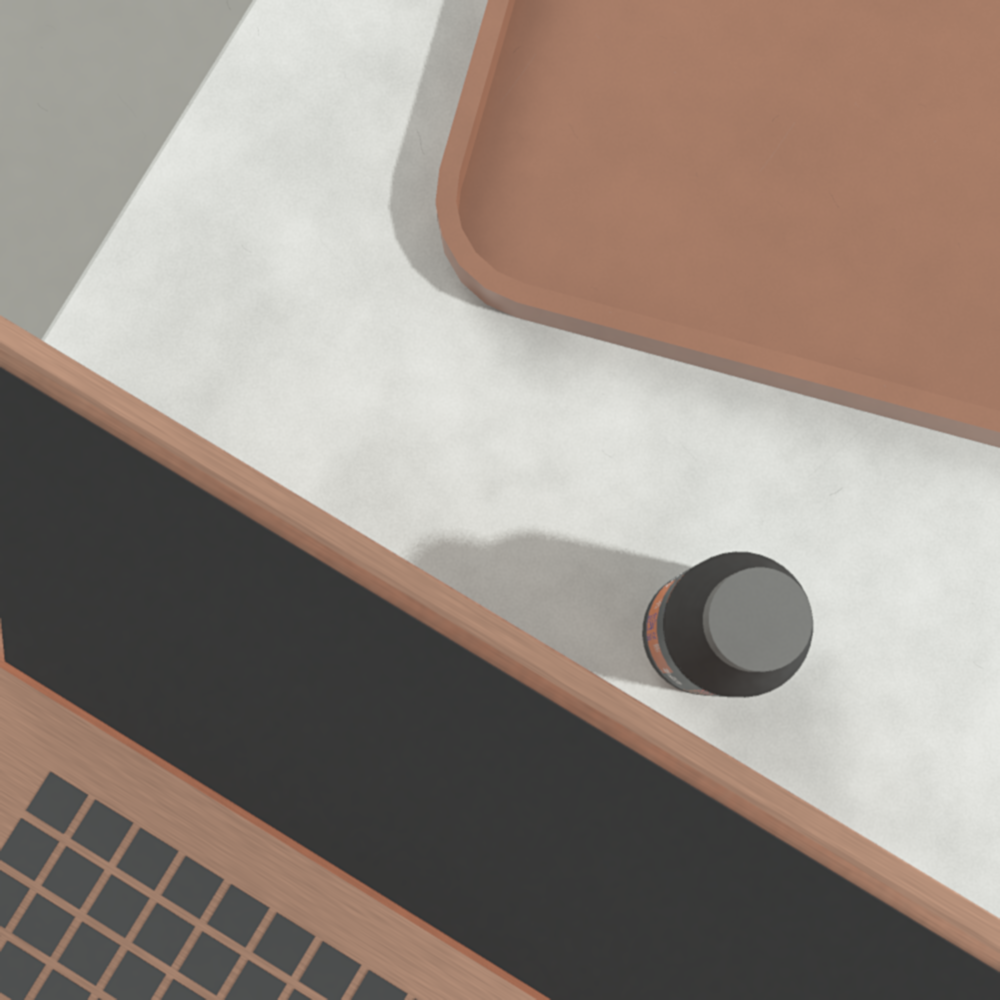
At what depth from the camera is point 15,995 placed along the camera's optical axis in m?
0.543

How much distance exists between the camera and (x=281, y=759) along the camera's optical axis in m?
0.490

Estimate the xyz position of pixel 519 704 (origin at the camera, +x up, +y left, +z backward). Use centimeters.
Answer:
(-5.1, -0.5, -38.4)

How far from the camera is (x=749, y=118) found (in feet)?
1.939

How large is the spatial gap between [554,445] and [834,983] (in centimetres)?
23.2

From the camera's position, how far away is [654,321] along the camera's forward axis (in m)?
0.561

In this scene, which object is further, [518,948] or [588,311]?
[588,311]

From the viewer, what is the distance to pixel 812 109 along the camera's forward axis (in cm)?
59.2

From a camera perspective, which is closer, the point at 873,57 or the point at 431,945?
the point at 431,945

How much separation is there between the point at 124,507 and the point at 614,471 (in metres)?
0.221

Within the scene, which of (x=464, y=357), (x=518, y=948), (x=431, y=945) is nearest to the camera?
(x=518, y=948)

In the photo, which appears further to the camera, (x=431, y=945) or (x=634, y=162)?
(x=634, y=162)

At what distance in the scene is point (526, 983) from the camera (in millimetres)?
535

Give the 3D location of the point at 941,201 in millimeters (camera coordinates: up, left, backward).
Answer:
(113, -167, -587)

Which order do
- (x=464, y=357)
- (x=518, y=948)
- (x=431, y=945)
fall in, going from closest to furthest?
1. (x=518, y=948)
2. (x=431, y=945)
3. (x=464, y=357)

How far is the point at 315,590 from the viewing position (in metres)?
0.392

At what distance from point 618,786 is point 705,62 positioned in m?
0.317

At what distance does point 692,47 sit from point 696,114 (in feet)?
0.087

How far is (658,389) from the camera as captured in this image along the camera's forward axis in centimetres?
58.2

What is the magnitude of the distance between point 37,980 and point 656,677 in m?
0.244

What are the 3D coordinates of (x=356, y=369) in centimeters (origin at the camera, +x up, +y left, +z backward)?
(4.9, 5.4, -58.3)

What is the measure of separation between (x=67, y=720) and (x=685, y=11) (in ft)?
1.153

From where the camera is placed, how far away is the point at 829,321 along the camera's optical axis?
1.909 ft
